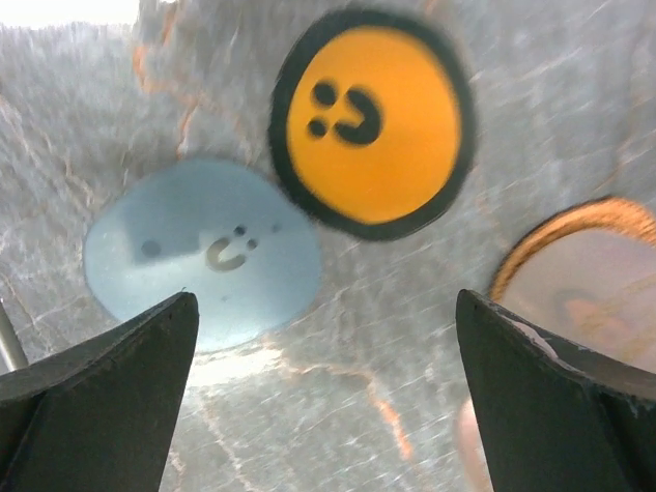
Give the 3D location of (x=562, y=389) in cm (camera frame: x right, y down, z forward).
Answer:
(4.3, 2.6, 8.0)

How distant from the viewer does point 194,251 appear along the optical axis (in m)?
0.174

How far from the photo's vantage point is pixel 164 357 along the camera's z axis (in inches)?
4.67

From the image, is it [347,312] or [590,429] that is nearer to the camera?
[590,429]

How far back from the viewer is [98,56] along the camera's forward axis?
0.139 m

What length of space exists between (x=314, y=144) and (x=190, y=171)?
4.6 cm

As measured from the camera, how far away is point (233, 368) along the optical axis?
0.202 meters

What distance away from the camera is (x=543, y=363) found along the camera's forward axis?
8.8cm

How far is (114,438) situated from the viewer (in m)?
0.091

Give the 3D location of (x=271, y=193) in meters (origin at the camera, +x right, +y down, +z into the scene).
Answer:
(-0.022, -0.020, 0.172)

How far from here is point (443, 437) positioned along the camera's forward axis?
26.2 centimetres

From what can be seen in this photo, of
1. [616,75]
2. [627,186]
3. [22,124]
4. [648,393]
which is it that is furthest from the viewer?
[627,186]

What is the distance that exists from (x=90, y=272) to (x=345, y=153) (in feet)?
0.347

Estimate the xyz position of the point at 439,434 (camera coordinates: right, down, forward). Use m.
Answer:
(0.065, 0.110, 0.260)

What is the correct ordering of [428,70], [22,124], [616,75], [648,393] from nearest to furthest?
1. [648,393]
2. [22,124]
3. [428,70]
4. [616,75]

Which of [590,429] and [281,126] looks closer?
[590,429]

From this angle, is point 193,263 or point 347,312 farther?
point 347,312

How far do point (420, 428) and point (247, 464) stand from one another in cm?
9.7

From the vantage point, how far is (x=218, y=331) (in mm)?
192

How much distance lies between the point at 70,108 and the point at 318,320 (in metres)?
0.126

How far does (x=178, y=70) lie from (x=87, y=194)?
53 millimetres

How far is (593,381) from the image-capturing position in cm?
7.6

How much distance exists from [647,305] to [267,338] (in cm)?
14.7
